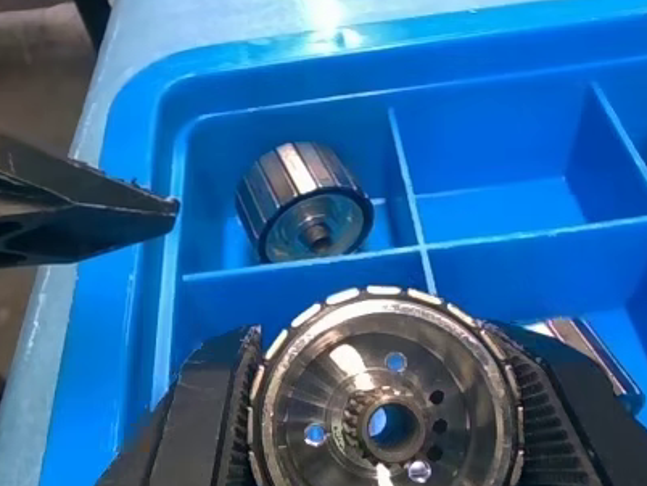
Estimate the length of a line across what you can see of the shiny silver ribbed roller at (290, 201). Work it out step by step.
Actual size ≈ 3.4 cm
Edge pixels: (237, 207), (365, 193)
Size in pixels = √((365 - 237)² + (207 - 193)²) = 129 px
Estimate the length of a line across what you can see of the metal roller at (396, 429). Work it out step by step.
Actual size ≈ 3.3 cm
Edge pixels: (251, 429), (520, 429)
Size in pixels = 520 - 251 = 269 px
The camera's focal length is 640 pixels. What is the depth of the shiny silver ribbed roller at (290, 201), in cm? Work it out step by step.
Distance from the camera = focal length · actual size / size in pixels = 640 · 3.4 / 129 = 16.9 cm
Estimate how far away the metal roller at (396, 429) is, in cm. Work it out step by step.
Distance from the camera = focal length · actual size / size in pixels = 640 · 3.3 / 269 = 7.9 cm
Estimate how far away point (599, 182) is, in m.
0.173
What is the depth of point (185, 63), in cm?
16.3
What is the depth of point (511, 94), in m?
0.170
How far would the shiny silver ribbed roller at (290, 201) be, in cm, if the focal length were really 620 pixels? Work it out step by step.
Distance from the camera = focal length · actual size / size in pixels = 620 · 3.4 / 129 = 16.3 cm
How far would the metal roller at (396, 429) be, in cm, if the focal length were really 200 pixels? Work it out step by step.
Distance from the camera = focal length · actual size / size in pixels = 200 · 3.3 / 269 = 2.5 cm
